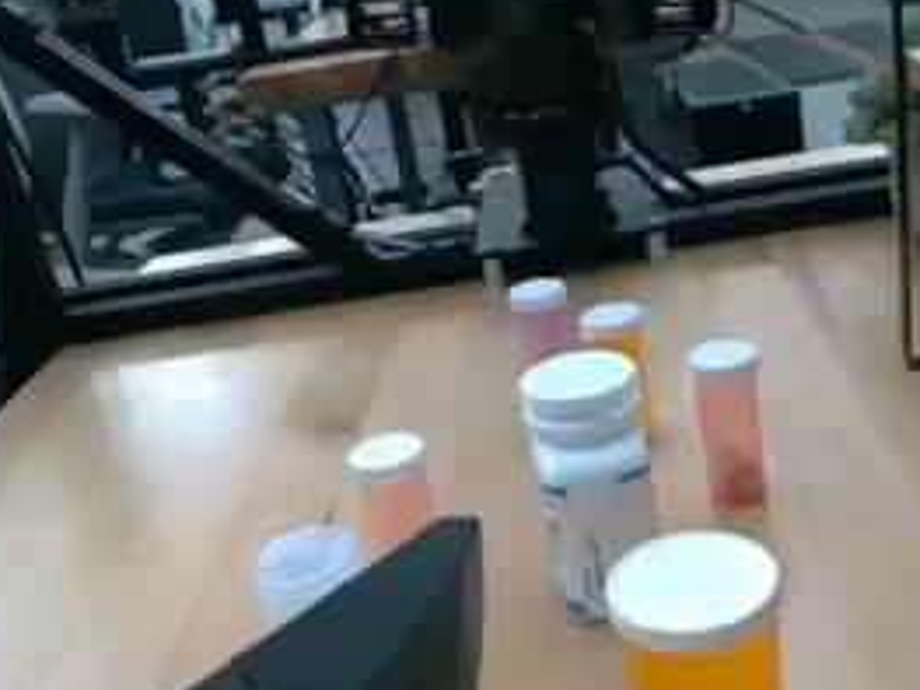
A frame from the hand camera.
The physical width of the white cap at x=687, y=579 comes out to 4.3cm.
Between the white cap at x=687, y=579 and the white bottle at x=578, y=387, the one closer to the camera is the white cap.
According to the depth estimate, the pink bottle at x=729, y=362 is 42.5cm from the camera.
